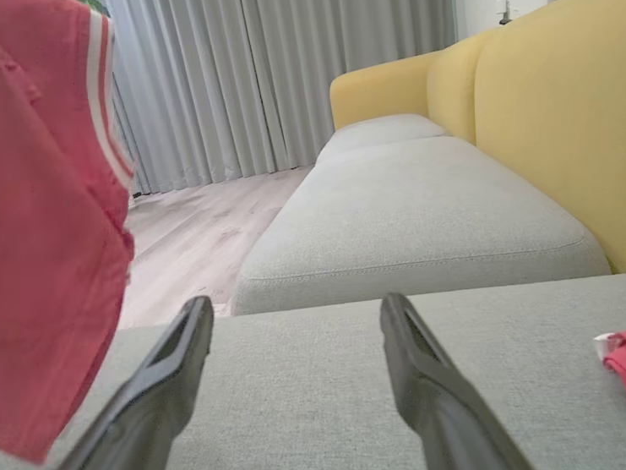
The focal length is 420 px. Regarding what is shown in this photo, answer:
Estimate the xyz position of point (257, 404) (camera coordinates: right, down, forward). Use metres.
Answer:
(-0.040, 0.122, 0.288)

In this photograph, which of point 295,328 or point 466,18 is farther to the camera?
point 466,18

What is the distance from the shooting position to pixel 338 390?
0.941ft

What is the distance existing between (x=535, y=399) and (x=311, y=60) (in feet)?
11.746

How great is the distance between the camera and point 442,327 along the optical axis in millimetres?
354

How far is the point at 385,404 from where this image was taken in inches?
10.55

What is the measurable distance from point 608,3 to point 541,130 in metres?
0.268

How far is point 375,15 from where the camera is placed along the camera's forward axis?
10.983 feet

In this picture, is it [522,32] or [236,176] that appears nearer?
[522,32]

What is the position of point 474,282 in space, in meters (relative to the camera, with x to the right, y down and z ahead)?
(0.225, 0.068, 0.592)

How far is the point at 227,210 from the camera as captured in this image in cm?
267.8

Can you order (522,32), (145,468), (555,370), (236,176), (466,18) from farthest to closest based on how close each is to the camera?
(236,176), (466,18), (522,32), (555,370), (145,468)

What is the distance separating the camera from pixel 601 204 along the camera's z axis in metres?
0.634

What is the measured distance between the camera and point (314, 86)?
3.558 m

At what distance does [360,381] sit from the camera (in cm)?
29.5

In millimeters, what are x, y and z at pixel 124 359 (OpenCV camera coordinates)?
(-185, 122, 390)

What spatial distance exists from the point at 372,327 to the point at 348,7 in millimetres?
3495

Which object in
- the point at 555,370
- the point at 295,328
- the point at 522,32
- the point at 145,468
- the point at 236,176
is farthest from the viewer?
the point at 236,176

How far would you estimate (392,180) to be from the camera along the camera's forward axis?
3.107 feet

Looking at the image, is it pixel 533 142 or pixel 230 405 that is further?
pixel 533 142

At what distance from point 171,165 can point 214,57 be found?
3.339 ft

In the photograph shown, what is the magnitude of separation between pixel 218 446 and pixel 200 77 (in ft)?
12.483

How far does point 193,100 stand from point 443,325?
147.86 inches
